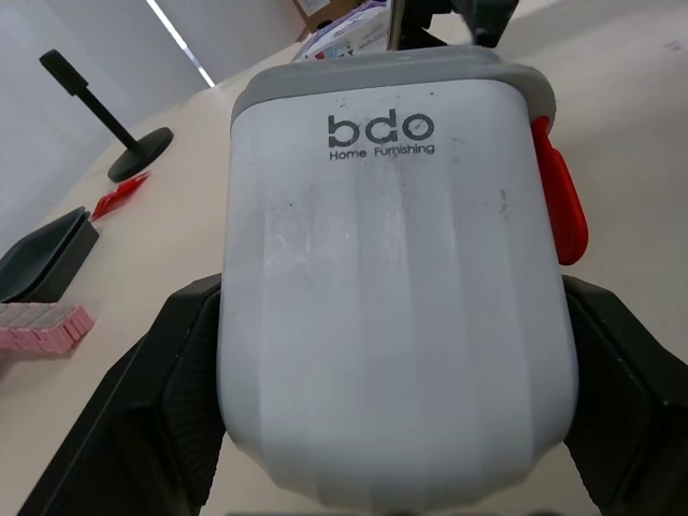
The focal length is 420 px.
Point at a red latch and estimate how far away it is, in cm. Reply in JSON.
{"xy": [567, 217], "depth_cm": 9.1}
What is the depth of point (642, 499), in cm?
6.1
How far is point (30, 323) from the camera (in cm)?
31.0
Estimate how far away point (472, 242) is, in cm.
6.9
